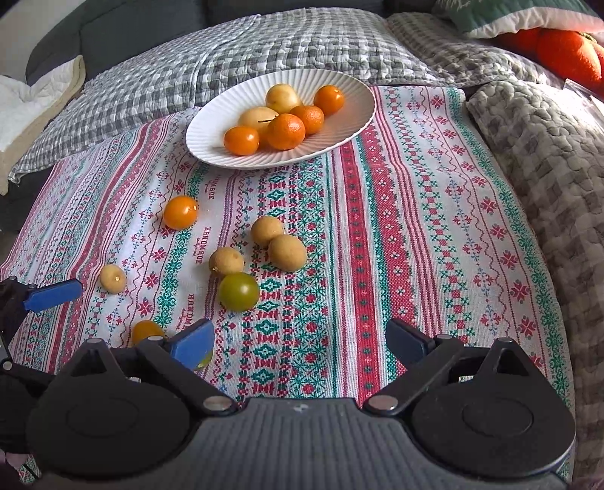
**Question:** What depth does the camera see the grey checked quilt seen at column 264, row 41 at?
**Answer:** About 37.9 centimeters.

**Question:** From this vantage point, how far off is the orange tomato seen at column 180, row 212?
**Answer:** About 24.1 centimeters.

**Question:** How far into the scene is the green tomato seen at column 238, row 291, counting from the camera?
**Answer:** About 18.6 centimeters.

**Question:** which is nearer, pixel column 252, row 166 or the white ribbed plate seen at column 211, row 139
**Answer:** Pixel column 252, row 166.

